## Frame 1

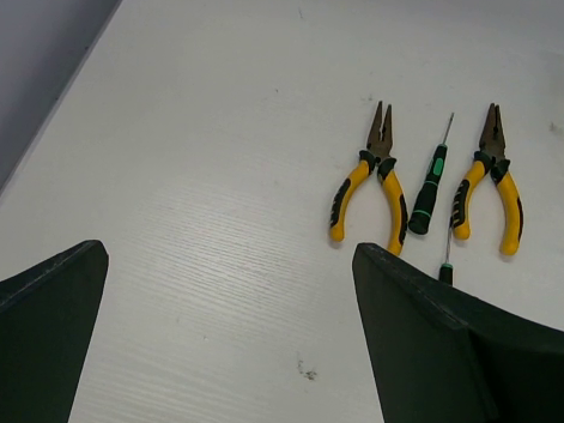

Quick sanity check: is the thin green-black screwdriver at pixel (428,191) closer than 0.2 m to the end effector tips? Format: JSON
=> {"estimate": false}
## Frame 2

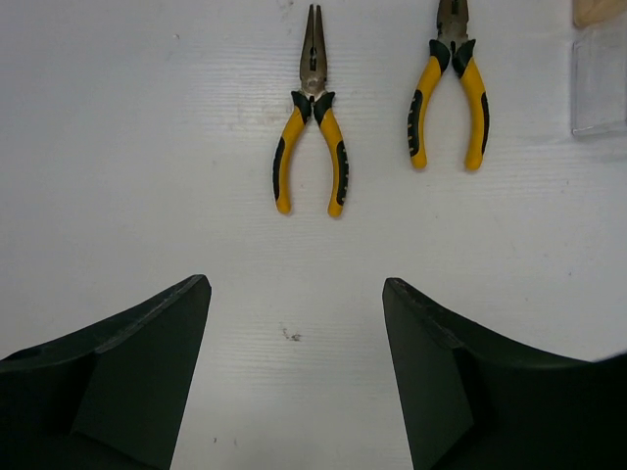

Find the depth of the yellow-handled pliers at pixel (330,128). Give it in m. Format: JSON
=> {"estimate_m": 0.296}
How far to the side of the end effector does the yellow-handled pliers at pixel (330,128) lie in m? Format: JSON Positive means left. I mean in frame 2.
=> {"left_m": -0.021}
